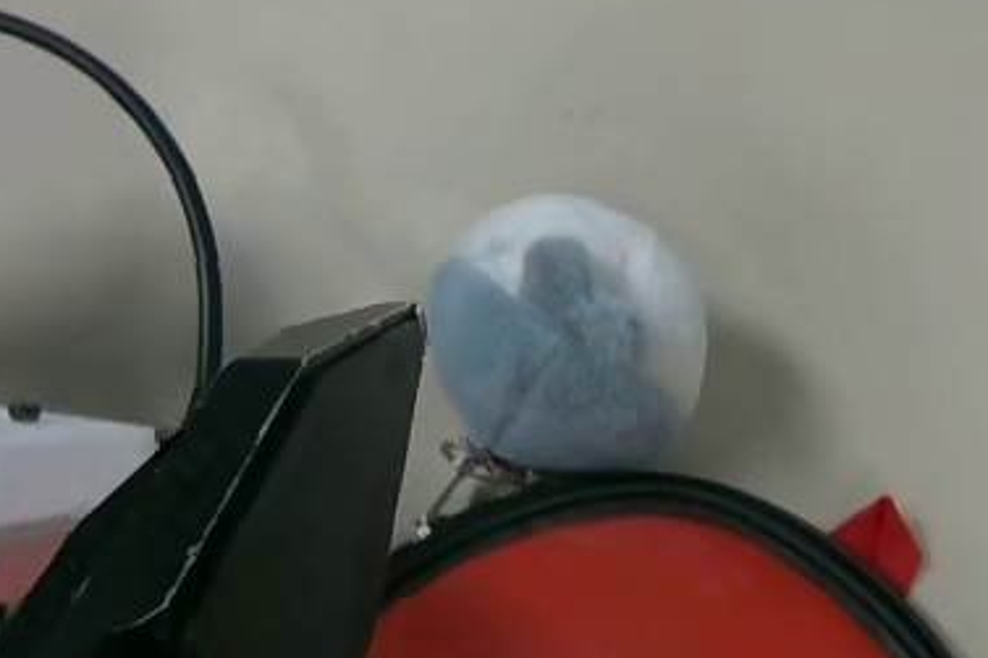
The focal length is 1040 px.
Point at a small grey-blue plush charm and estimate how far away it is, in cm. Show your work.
Position in the image: (562, 310)
Edge pixels: (567, 197), (567, 470)
Size in the image = 470 − 197 = 273 px
Real size ≈ 6.8 cm
Distance from the camera = focal length × real size ÷ size in the image = 1040 × 6.8 ÷ 273 = 25.9 cm
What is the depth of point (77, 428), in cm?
18.4
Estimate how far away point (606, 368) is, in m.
0.247
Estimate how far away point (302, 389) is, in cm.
7.4
